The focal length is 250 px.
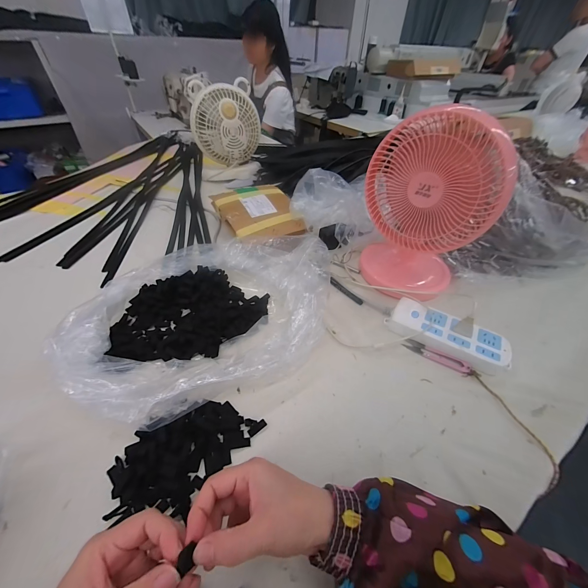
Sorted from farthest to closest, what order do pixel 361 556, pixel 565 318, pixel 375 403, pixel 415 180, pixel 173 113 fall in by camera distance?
pixel 173 113 → pixel 565 318 → pixel 415 180 → pixel 375 403 → pixel 361 556

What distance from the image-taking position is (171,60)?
174.3 centimetres

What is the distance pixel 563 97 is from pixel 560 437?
2.67m

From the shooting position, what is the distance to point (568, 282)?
22.09 inches

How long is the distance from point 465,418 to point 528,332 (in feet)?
0.81

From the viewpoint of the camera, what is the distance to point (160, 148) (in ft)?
3.57

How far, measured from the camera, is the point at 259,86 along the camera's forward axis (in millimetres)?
1454

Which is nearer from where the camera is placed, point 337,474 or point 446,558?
point 446,558

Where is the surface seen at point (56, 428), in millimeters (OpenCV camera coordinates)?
(-299, 169, 320)

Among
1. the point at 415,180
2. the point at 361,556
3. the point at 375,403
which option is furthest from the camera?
the point at 415,180

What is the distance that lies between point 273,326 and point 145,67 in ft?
7.17

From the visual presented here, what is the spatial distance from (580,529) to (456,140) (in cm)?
123.9

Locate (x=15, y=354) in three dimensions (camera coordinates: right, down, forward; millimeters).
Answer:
(-646, 140, 590)

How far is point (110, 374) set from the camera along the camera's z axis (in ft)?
1.17

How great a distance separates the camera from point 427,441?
332mm

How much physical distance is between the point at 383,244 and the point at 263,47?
139.8cm

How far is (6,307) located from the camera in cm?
58.3

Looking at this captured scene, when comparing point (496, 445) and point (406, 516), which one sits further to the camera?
point (496, 445)

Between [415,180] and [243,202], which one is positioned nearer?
[415,180]

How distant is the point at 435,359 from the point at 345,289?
20.8cm

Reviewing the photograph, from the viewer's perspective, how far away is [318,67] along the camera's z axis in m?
1.96

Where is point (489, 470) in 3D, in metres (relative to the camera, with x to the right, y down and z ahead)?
(0.239, 0.215, 0.311)

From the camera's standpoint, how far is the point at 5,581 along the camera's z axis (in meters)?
0.24
